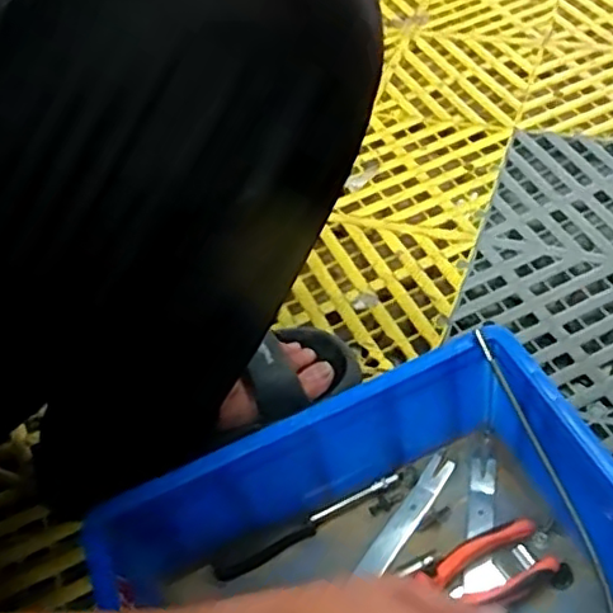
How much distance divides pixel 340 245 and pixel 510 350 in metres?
0.333

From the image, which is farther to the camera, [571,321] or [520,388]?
[571,321]

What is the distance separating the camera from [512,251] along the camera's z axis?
77.6 centimetres

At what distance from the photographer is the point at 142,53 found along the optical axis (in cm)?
39.3

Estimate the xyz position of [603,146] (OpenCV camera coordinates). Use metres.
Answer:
(0.362, -0.194, 0.861)

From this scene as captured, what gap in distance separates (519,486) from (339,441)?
0.168 m

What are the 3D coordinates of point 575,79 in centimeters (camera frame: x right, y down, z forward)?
(36.5, -30.5, 96.5)

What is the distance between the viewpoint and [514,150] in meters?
0.884

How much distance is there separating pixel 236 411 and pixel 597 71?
69.0 centimetres

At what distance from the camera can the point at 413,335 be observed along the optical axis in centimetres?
72.7

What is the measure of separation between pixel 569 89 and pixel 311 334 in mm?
522

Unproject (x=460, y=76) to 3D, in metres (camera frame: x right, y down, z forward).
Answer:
(0.216, -0.316, 1.010)

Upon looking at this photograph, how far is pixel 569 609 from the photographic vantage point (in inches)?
20.59

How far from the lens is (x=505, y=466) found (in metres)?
0.611

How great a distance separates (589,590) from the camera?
1.730 feet

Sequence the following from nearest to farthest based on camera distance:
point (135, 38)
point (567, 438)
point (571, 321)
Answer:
point (135, 38), point (567, 438), point (571, 321)

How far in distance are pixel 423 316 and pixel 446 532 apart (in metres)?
0.237

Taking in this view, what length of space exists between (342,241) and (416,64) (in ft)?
1.181

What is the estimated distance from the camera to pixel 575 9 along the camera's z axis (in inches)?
42.08

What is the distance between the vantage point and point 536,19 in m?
1.075

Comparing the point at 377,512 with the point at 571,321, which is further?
the point at 571,321

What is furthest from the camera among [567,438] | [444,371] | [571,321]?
[571,321]
